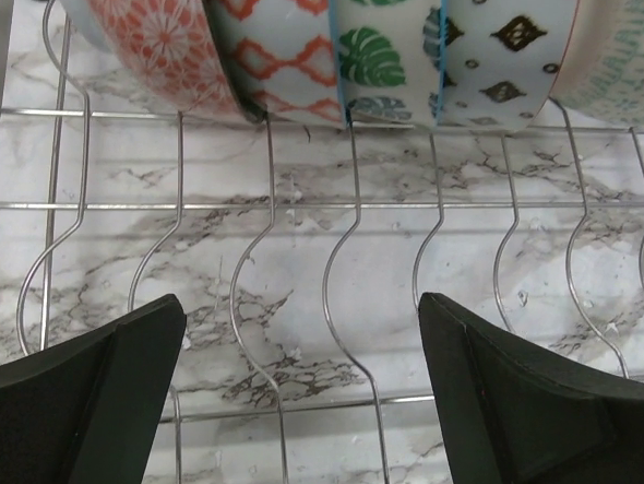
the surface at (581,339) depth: 23.9 cm.
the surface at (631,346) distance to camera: 24.2 cm.
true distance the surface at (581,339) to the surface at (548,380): 19.9 cm.
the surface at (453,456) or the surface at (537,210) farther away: The surface at (537,210).
